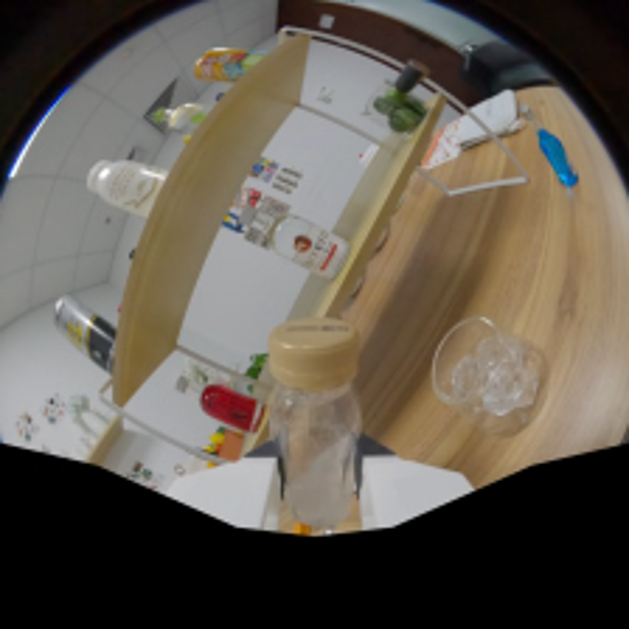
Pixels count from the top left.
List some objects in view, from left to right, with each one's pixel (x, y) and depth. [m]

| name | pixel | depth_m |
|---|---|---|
| wooden shelf | [189, 209] | 0.210 |
| orange box | [231, 447] | 0.653 |
| red bottle | [240, 411] | 0.232 |
| white bottle | [324, 245] | 0.195 |
| wooden shelf | [374, 200] | 0.202 |
| clear glass bowl | [492, 377] | 0.116 |

